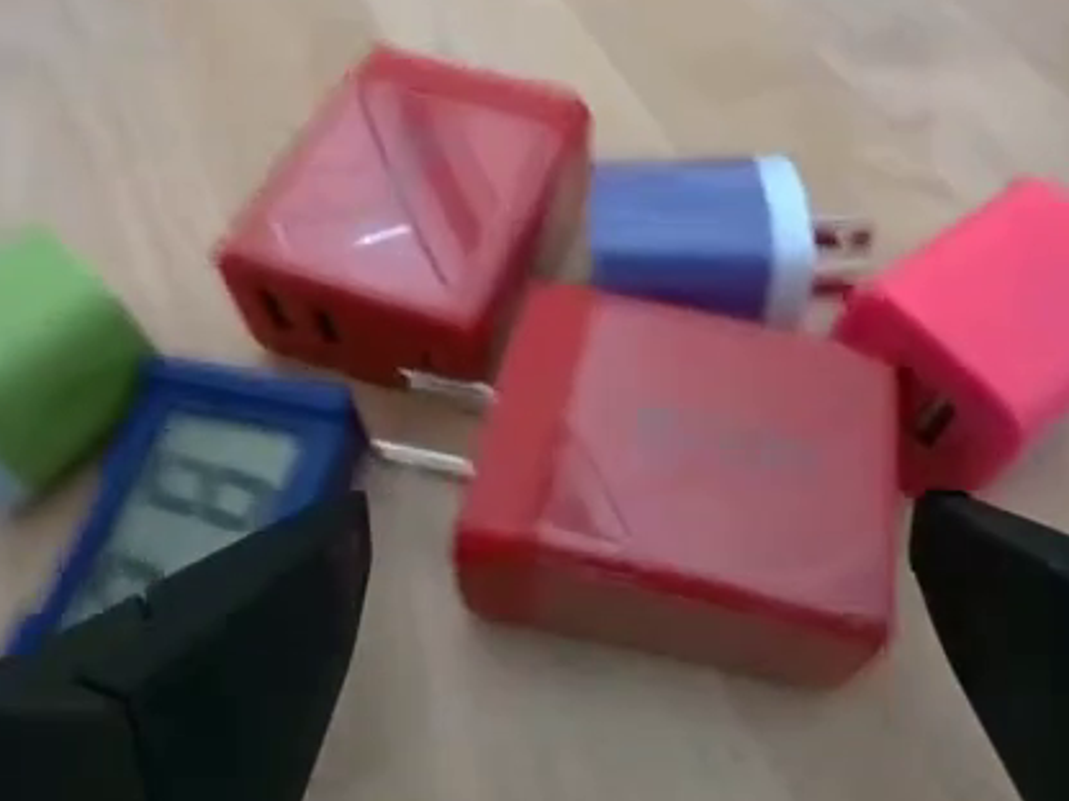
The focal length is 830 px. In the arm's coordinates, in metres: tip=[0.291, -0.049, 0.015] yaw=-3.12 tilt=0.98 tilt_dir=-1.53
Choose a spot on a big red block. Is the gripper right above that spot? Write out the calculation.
Big red block: at (682, 481)
Where the gripper would land: (639, 522)
Gap right in the image ≈ 0.005 m
Gap up in the image ≈ 0.003 m
Image right, in the arm's axes = (cos(yaw), sin(yaw)) = (cos(-3.12), sin(-3.12)) = (-1.000, -0.022)
Image up, in the arm's axes = (-sin(yaw), cos(yaw)) = (0.022, -1.000)
Move = gap right · image right + gap up · image up = 0.005 · (-1.000, -0.022) + 0.003 · (0.022, -1.000) = (-0.005, -0.003) m
New position = tip + move = (0.291, -0.049) + (-0.005, -0.003) = (0.286, -0.052) m
Length of the move = √((-0.005)² + (-0.003)²) = 0.006 m
Lined up (within 0.02 m)? 0.006 < 0.02, so yes
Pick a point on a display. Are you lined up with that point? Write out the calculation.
Display: at (191, 499)
Where the gripper would land: (639, 522)
Gap right in the image ≈ -0.065 m
Gap up in the image ≈ 0.007 m
Image right, in the arm's axes = (cos(yaw), sin(yaw)) = (cos(-3.12), sin(-3.12)) = (-1.000, -0.022)
Image up, in the arm's axes = (-sin(yaw), cos(yaw)) = (0.022, -1.000)
Move = gap right · image right + gap up · image up = -0.065 · (-1.000, -0.022) + 0.007 · (0.022, -1.000) = (0.065, -0.006) m
New position = tip + move = (0.291, -0.049) + (0.065, -0.006) = (0.356, -0.055) m
Length of the move = √(0.065² + (-0.006)²) = 0.065 m
Lined up (within 0.02 m)? 0.065 ≥ 0.02, so no
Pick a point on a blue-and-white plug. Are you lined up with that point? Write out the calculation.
Blue-and-white plug: at (702, 234)
Where the gripper would land: (639, 522)
Gap right in the image ≈ 0.012 m
Gap up in the image ≈ 0.047 m
Image right, in the arm's axes = (cos(yaw), sin(yaw)) = (cos(-3.12), sin(-3.12)) = (-1.000, -0.022)
Image up, in the arm's axes = (-sin(yaw), cos(yaw)) = (0.022, -1.000)
Move = gap right · image right + gap up · image up = 0.012 · (-1.000, -0.022) + 0.047 · (0.022, -1.000) = (-0.011, -0.047) m
New position = tip + move = (0.291, -0.049) + (-0.011, -0.047) = (0.280, -0.096) m
Length of the move = √((-0.011)² + (-0.047)²) = 0.048 m
Lined up (within 0.02 m)? 0.048 ≥ 0.02, so no
